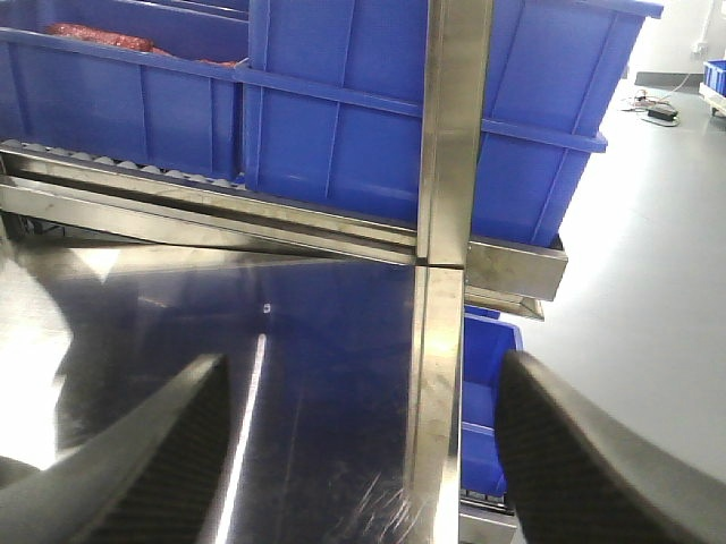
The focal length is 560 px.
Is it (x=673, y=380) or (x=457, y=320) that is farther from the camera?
(x=673, y=380)

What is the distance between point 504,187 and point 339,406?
0.399 metres

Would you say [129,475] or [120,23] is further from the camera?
[120,23]

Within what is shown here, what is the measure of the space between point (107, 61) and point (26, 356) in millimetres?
440

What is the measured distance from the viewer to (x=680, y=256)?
209.9 centimetres

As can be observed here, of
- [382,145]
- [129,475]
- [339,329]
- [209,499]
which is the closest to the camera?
[129,475]

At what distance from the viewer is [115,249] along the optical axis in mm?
739

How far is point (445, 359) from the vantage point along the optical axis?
54.5cm

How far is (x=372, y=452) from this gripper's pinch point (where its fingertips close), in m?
0.351

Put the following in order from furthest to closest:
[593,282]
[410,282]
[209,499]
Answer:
[593,282] > [410,282] > [209,499]

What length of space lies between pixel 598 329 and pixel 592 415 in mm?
1843

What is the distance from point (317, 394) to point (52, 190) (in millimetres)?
502

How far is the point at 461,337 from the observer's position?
574 millimetres

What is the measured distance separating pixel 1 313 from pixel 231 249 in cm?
26.5

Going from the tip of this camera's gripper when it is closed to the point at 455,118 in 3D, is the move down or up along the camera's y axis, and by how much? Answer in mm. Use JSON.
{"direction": "up", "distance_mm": 178}

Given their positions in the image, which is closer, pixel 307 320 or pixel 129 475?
pixel 129 475

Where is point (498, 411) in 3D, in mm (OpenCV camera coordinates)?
(29, 34, 123)

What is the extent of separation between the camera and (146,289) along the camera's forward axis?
0.653 metres

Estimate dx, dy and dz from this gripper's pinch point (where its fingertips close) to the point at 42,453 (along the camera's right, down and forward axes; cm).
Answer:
(-25.1, 12.7, 32.3)

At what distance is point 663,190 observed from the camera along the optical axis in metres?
2.700

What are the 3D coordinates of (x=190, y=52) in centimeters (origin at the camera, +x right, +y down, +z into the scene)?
(-33.6, -39.2, 109.7)

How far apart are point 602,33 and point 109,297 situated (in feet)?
2.070

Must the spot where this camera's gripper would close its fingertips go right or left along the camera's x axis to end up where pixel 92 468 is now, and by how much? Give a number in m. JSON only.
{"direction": "left", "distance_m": 0.036}

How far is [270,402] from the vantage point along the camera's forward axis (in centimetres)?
49.5

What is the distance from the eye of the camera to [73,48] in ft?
2.541

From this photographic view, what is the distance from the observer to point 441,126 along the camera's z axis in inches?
24.40

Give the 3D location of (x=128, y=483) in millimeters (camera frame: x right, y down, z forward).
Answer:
(-30, 29, 71)
